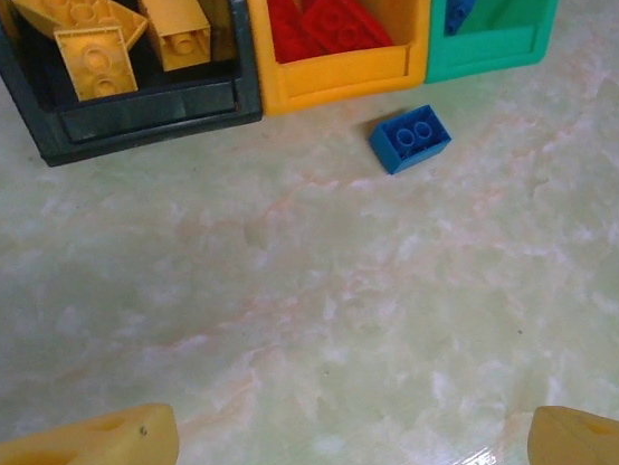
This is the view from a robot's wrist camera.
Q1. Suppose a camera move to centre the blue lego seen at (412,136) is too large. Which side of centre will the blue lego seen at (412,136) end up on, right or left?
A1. left

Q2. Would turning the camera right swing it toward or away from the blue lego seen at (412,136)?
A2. toward

